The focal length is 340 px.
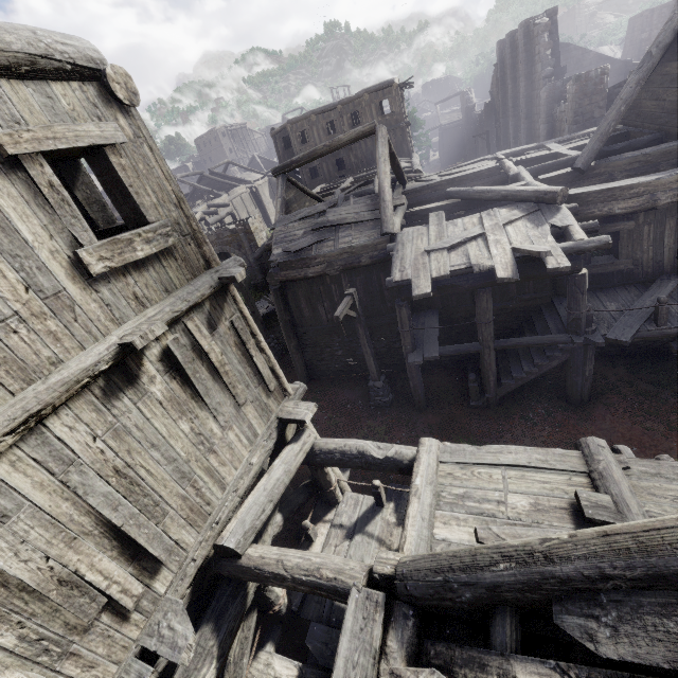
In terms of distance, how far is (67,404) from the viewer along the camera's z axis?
132 inches

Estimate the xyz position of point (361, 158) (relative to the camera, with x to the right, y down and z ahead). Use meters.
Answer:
(1.88, -14.89, 27.95)

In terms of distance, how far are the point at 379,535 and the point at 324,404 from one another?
6.95 metres

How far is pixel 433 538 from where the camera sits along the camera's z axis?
4062 mm

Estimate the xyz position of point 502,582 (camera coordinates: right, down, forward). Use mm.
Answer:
(1303, 1936, 2699)

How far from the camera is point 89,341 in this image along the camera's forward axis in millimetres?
3615

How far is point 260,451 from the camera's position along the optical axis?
575 centimetres

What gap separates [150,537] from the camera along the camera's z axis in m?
3.86

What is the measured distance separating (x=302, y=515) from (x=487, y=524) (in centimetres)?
719

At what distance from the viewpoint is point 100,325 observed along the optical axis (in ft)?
12.2

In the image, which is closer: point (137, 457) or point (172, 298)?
point (137, 457)

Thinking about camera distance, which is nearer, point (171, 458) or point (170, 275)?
point (171, 458)

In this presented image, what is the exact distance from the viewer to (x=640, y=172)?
1077 centimetres

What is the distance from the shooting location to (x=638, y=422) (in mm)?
9398

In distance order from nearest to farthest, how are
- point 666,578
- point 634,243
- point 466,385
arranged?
point 666,578, point 634,243, point 466,385

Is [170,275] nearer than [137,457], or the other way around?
[137,457]

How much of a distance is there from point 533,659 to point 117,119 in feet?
21.4

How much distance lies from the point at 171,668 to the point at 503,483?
7.00 meters

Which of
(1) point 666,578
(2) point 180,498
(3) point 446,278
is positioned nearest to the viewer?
(1) point 666,578

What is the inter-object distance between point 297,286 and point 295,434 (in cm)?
784

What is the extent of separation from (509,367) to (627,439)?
3.44m

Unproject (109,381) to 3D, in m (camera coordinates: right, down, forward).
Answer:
(-2.52, 0.47, 3.73)

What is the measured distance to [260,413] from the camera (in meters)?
5.98
